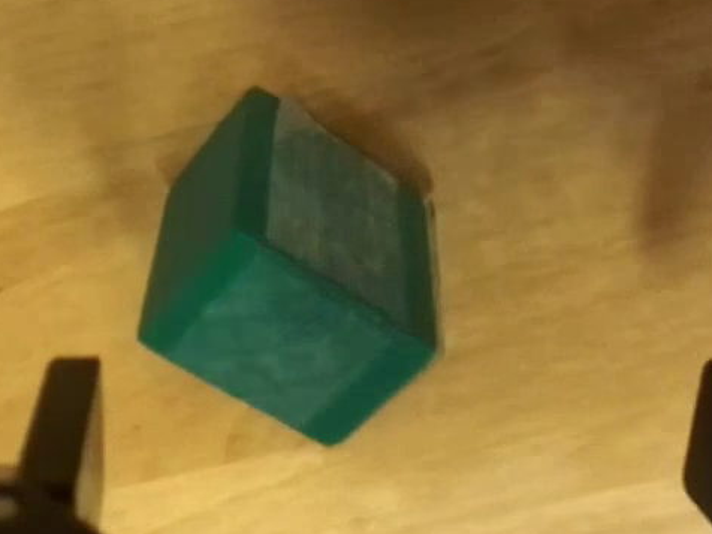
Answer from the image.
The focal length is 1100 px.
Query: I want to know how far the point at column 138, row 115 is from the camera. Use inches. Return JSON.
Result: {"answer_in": 7.2}
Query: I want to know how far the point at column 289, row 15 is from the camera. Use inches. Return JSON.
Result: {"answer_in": 6.8}
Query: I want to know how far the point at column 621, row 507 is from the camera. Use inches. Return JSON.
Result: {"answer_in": 9.7}
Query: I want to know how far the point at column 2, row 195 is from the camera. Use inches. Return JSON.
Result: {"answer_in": 7.6}
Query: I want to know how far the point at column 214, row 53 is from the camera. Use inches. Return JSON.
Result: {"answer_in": 6.9}
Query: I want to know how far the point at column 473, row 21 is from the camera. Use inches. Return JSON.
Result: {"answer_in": 6.8}
